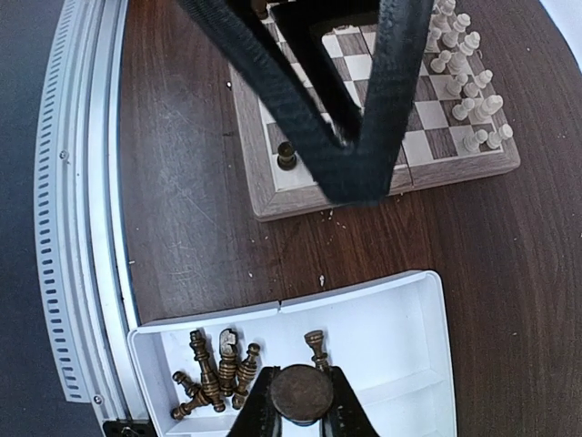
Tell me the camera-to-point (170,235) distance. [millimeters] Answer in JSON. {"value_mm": 276}
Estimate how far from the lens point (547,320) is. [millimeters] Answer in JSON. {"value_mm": 269}
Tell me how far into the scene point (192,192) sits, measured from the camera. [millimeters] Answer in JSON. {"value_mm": 282}
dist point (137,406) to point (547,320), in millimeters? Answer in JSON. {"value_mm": 471}
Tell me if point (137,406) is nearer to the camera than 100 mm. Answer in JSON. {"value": false}
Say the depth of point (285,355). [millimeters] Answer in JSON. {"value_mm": 259}
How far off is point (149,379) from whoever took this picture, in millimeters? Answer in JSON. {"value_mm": 228}
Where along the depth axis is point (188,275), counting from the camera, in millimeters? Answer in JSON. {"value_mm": 271}
